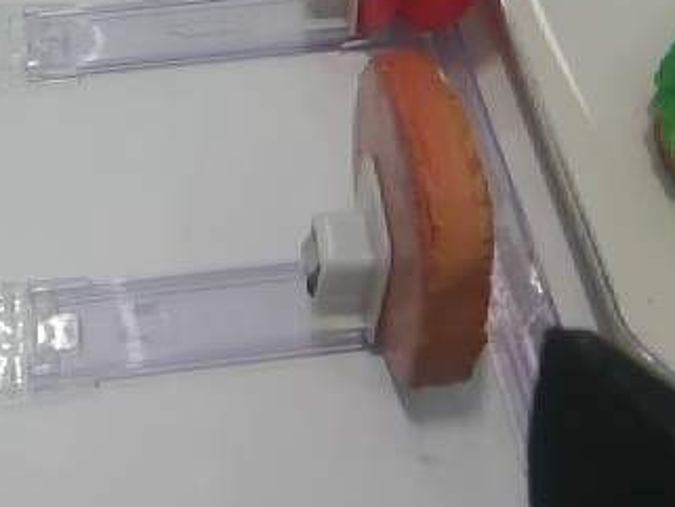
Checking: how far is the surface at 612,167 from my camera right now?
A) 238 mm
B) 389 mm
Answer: B)
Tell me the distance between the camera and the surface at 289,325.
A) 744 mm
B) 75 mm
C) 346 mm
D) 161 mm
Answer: C)
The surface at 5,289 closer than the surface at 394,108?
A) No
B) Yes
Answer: A)
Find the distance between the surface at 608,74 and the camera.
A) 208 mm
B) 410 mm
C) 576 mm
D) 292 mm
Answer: B)
